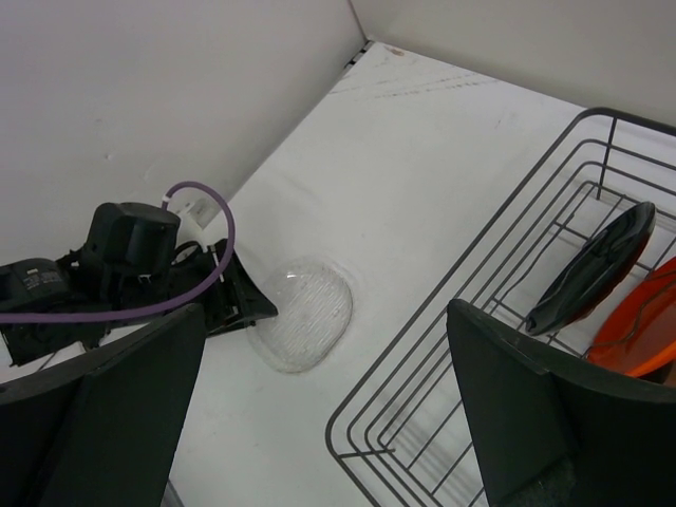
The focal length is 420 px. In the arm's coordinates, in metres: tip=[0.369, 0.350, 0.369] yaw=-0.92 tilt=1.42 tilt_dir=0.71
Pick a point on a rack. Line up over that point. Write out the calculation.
Rack: pixel (397, 433)
Going straight down, the gripper lands at: (454, 433)
Offset right in the image ≈ -0.060 m
Offset up in the image ≈ 0.004 m
Image right, in the arm's axes = (cos(yaw), sin(yaw)) = (cos(-0.92), sin(-0.92)) = (0.606, -0.796)
Image up, in the arm's axes = (-sin(yaw), cos(yaw)) = (0.796, 0.606)
Move = offset right × image right + offset up × image up = -0.060 × (0.606, -0.796) + 0.004 × (0.796, 0.606) = (-0.033, 0.050) m
Target = tip + move = (0.369, 0.350) + (-0.033, 0.050) = (0.336, 0.400) m
Length of the move = √((-0.033)² + 0.050²) = 0.060 m
Already lined up (within 0.02 m)? 0.060 ≥ 0.02, so no
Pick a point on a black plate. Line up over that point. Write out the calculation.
Black plate: pixel (606, 258)
Going straight down, the gripper lands at: (454, 433)
Offset right in the image ≈ 0.146 m
Offset up in the image ≈ 0.100 m
Image right, in the arm's axes = (cos(yaw), sin(yaw)) = (cos(-0.92), sin(-0.92)) = (0.606, -0.796)
Image up, in the arm's axes = (-sin(yaw), cos(yaw)) = (0.796, 0.606)
Move = offset right × image right + offset up × image up = 0.146 × (0.606, -0.796) + 0.100 × (0.796, 0.606) = (0.168, -0.056) m
Target = tip + move = (0.369, 0.350) + (0.168, -0.056) = (0.537, 0.294) m
Length of the move = √(0.168² + (-0.056)²) = 0.177 m
Already lined up (within 0.02 m)? 0.177 ≥ 0.02, so no
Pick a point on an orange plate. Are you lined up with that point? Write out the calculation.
Orange plate: pixel (649, 349)
Going straight down, the gripper lands at: (454, 433)
Offset right in the image ≈ 0.159 m
Offset up in the image ≈ 0.036 m
Image right, in the arm's axes = (cos(yaw), sin(yaw)) = (cos(-0.92), sin(-0.92)) = (0.606, -0.796)
Image up, in the arm's axes = (-sin(yaw), cos(yaw)) = (0.796, 0.606)
Move = offset right × image right + offset up × image up = 0.159 × (0.606, -0.796) + 0.036 × (0.796, 0.606) = (0.125, -0.105) m
Target = tip + move = (0.369, 0.350) + (0.125, -0.105) = (0.494, 0.245) m
Length of the move = √(0.125² + (-0.105)²) = 0.163 m
Lined up (within 0.02 m)? 0.163 ≥ 0.02, so no
